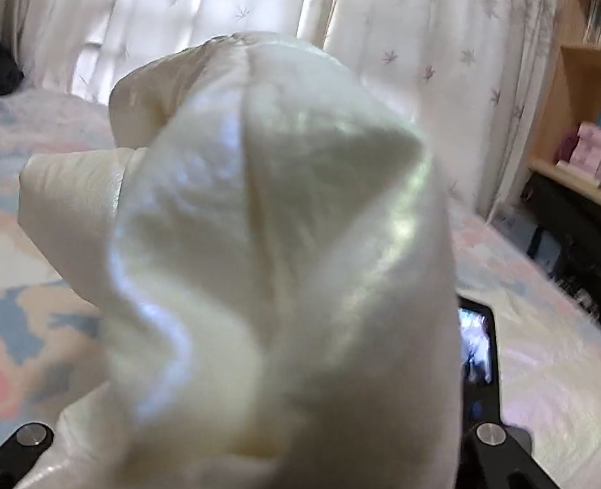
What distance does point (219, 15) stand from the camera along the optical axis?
3.566 ft

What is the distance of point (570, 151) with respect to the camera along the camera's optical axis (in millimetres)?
1136

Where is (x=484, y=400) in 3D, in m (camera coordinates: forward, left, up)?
(0.139, -0.076, -0.063)

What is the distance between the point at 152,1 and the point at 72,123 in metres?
0.585

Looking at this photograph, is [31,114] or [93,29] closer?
[31,114]

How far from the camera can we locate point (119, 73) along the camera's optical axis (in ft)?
3.722

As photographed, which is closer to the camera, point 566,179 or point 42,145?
point 42,145

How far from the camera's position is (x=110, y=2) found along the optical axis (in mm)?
1038

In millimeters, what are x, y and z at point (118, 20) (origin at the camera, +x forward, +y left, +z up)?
(1044, 583, 744)

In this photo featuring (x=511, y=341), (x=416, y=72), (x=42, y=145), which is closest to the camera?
(x=511, y=341)

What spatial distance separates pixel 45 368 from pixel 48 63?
1.234 meters

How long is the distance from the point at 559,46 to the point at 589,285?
0.847 meters

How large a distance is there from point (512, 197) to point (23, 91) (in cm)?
171.0

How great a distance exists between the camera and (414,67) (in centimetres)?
122.4

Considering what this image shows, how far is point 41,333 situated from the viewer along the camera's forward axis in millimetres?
253

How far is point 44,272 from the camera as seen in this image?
322mm

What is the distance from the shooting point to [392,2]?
1.106m

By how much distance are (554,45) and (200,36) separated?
1296 mm

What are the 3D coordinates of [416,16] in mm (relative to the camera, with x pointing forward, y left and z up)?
(1130, -414, 761)

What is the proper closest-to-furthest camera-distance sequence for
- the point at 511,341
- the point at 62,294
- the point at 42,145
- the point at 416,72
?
the point at 62,294 → the point at 511,341 → the point at 42,145 → the point at 416,72

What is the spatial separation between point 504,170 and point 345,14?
0.748 meters

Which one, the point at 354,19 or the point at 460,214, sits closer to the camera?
the point at 460,214

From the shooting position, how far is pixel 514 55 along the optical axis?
1.071 meters
